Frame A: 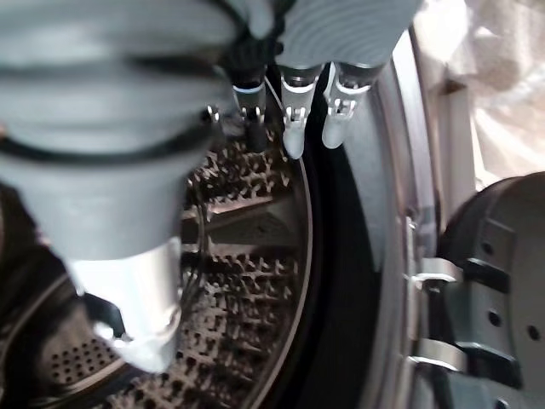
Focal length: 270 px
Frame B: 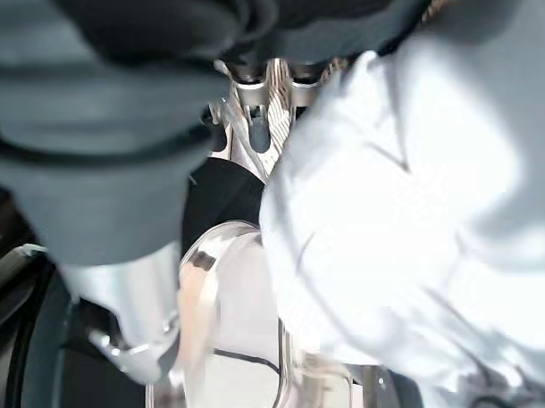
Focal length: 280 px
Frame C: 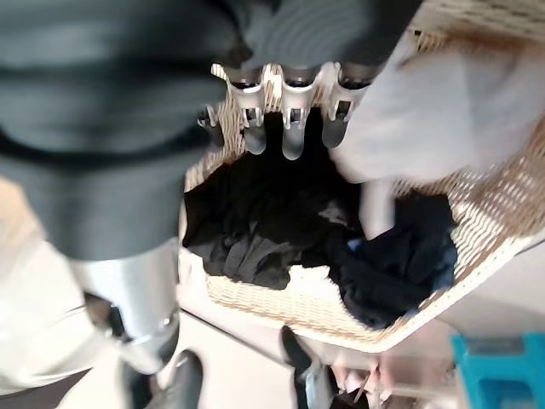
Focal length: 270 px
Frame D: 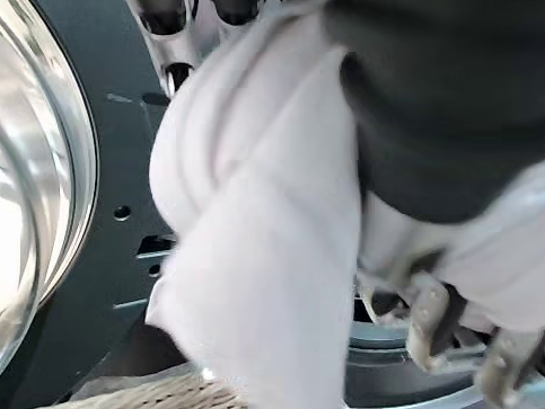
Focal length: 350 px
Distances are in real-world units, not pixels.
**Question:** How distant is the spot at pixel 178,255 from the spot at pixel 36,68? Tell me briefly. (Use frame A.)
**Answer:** Somewhere around 5.4 centimeters.

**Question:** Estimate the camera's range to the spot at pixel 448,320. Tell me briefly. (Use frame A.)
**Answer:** That's 15.2 centimeters.

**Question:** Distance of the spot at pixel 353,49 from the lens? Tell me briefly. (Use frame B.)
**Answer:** The camera is 7.6 centimeters from the spot at pixel 353,49.

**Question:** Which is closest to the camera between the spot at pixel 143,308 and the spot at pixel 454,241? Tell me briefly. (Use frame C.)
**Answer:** The spot at pixel 143,308 is nearer the lens.

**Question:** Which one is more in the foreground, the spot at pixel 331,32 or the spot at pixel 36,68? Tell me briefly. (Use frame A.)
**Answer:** It looks like the spot at pixel 36,68 is nearer.

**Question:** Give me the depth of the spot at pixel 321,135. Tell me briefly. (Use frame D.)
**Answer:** Roughly 7.3 centimeters.

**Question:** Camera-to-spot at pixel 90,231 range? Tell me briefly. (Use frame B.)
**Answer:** Approximately 5.8 centimeters.

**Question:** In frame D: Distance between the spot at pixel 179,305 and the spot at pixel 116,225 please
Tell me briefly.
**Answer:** It comes to 19.1 centimeters.

